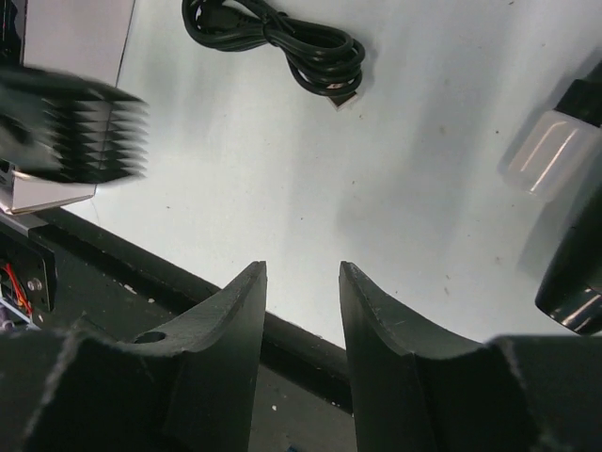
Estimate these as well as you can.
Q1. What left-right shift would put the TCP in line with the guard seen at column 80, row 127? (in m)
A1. For the guard seen at column 80, row 127: 0.091 metres to the left.

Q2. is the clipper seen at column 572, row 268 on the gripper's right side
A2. yes

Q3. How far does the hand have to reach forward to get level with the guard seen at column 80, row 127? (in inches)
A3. That'd be 1.8 inches.

